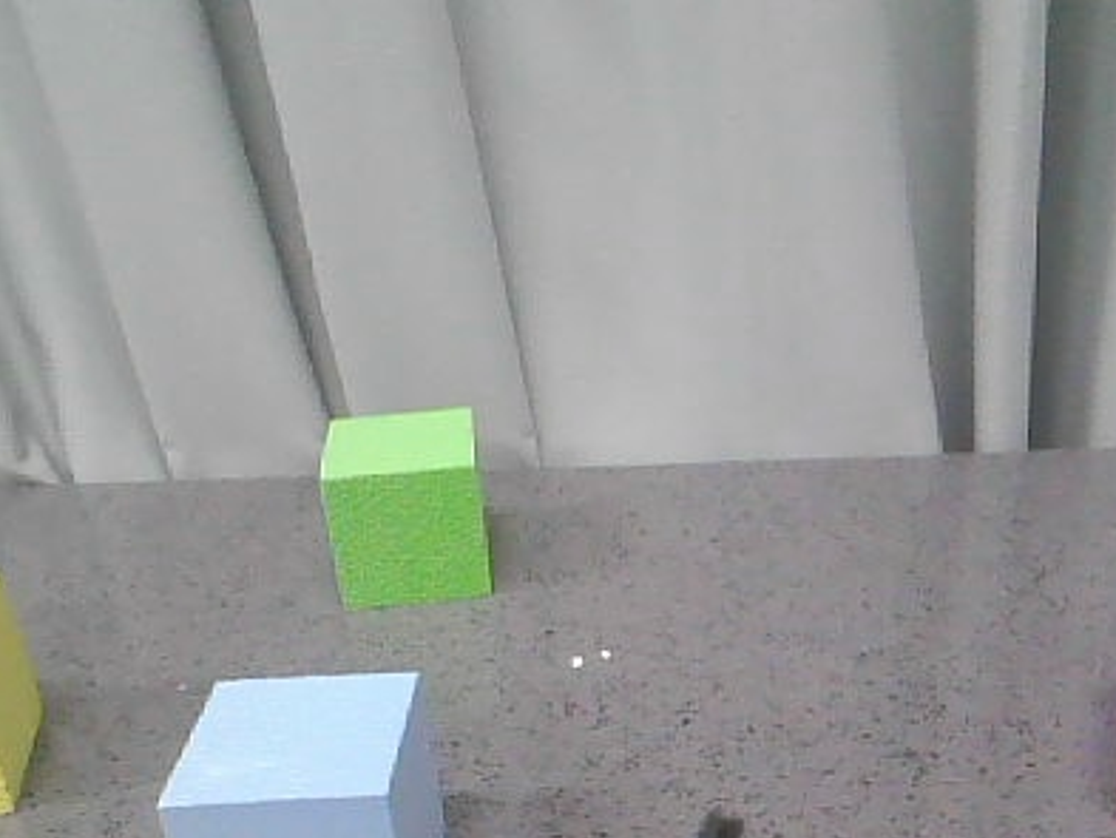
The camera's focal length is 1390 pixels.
Looking at this photo, what's the depth of the green textured cube? No need to be exact. ~55 centimeters
need width of the green textured cube
No need to be exact. ~6 centimeters
How far is the blue block at x=299, y=808 from where the picture was taken? No need to be exact. ~37 centimeters
